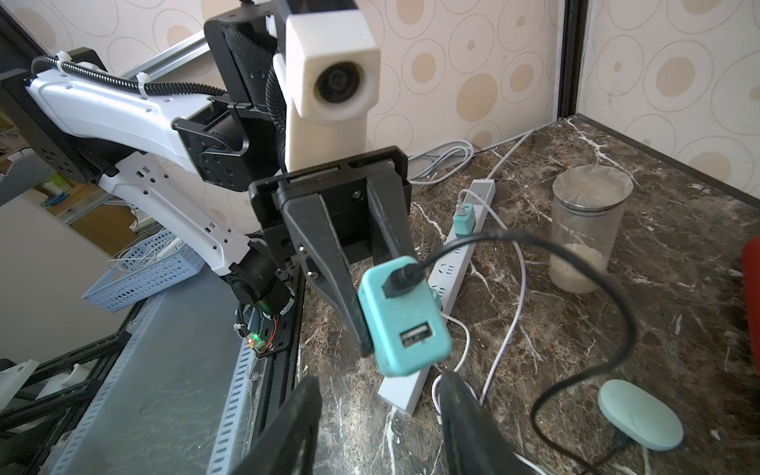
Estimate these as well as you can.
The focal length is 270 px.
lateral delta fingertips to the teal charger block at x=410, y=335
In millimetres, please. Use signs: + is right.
11
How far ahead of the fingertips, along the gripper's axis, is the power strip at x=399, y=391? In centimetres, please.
15.7
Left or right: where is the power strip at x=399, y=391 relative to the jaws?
right
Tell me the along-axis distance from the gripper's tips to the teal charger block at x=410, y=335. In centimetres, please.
1.3
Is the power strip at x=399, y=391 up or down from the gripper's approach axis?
down
